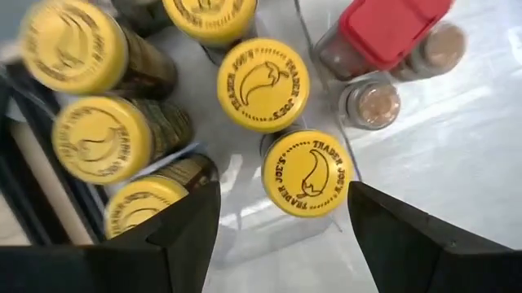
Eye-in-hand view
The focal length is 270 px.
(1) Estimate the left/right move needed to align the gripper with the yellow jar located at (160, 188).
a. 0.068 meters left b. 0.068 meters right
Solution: a
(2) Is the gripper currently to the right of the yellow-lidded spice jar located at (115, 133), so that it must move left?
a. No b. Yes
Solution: b
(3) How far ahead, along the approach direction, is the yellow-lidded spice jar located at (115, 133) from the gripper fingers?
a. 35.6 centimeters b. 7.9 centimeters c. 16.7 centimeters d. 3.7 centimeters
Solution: d
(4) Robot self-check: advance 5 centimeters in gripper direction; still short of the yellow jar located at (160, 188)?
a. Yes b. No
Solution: b
